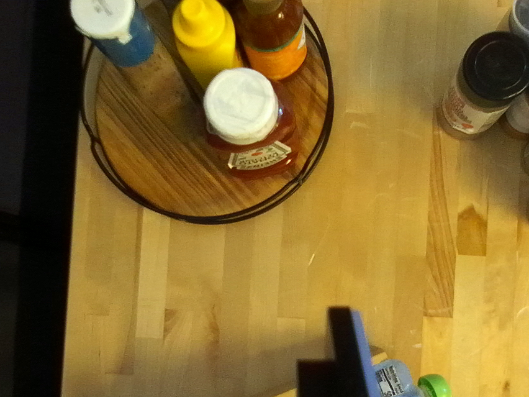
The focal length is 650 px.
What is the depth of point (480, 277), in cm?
62.6
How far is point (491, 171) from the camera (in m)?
0.63
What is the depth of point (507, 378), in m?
0.62
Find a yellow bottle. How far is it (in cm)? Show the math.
Position in the image: (203, 26)
Opposite edges: (178, 51), (232, 20)
Span in the image = sqrt((232 - 178)^2 + (51 - 20)^2) = 62 px
True span ≈ 4.7 cm
Depth = focal length * true span / span in the image = 650 * 4.7 / 62 = 49.3 cm
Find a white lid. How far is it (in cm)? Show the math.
Position in the image: (240, 94)
Opposite edges: (240, 68), (240, 144)
Span in the image = 144 - 68 = 76 px
True span ≈ 5.4 cm
Depth = focal length * true span / span in the image = 650 * 5.4 / 76 = 46.2 cm
